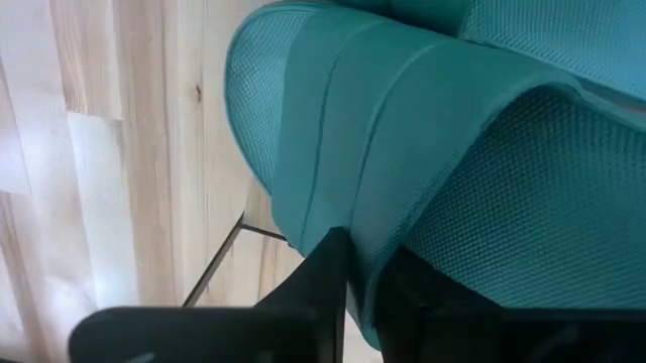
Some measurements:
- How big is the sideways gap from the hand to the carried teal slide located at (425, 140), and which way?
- right by 1.5 cm
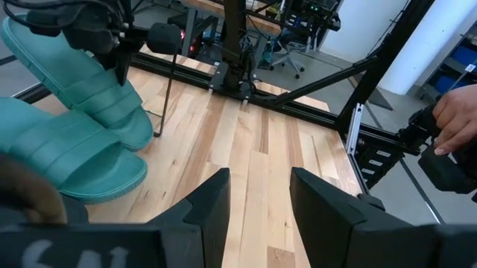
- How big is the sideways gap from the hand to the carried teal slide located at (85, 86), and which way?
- left by 22.3 cm
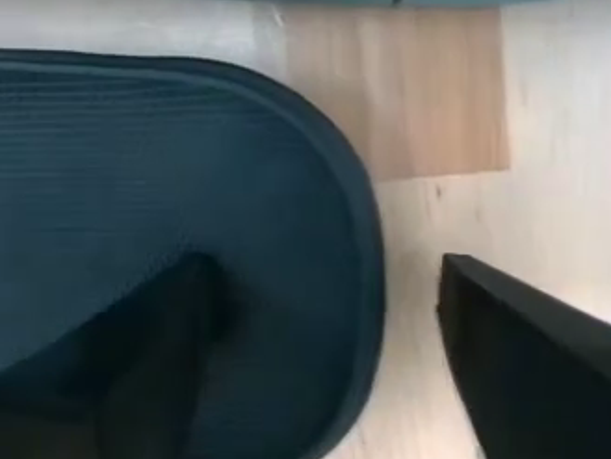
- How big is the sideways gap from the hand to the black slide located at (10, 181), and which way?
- left by 5.5 cm
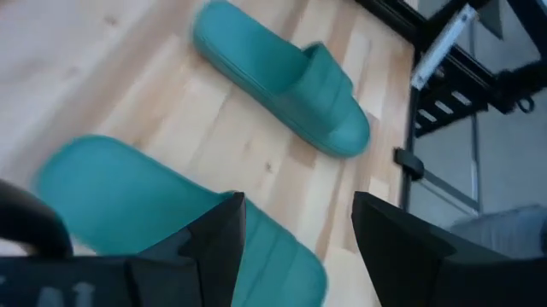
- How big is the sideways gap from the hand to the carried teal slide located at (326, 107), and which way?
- right by 4.6 cm
